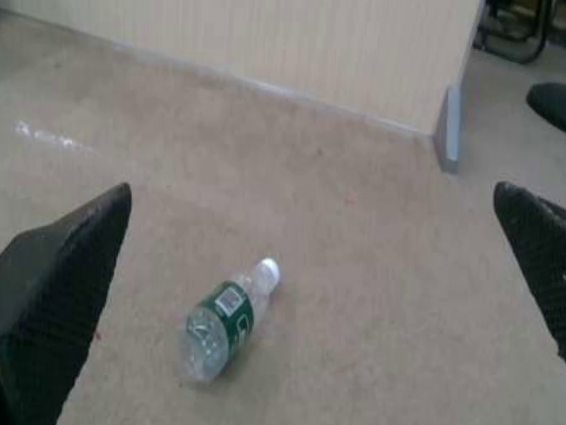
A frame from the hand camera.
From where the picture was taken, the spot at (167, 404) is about 429 millimeters away.
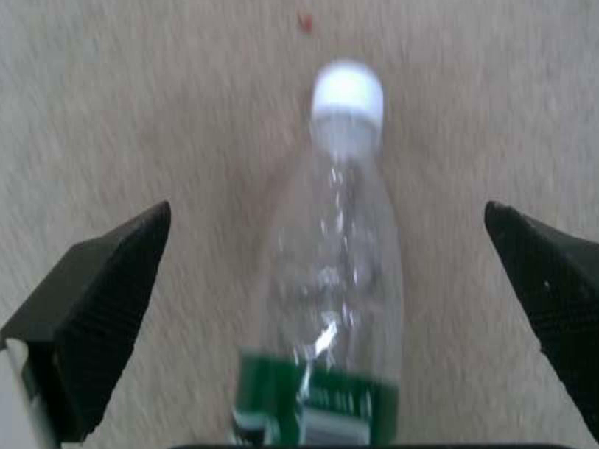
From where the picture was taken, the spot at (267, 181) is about 167 millimeters away.
